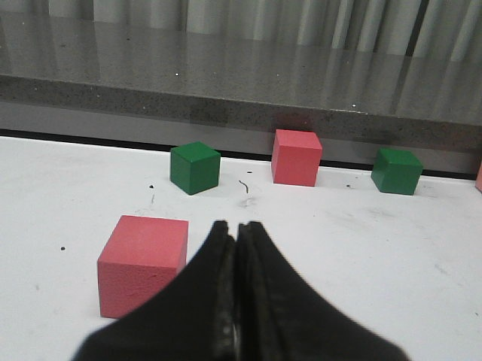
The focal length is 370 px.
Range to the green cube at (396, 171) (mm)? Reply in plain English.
The green cube at (396, 171) sits about 517 mm away.
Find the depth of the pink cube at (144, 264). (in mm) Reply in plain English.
273 mm.
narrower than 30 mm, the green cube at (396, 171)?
No.
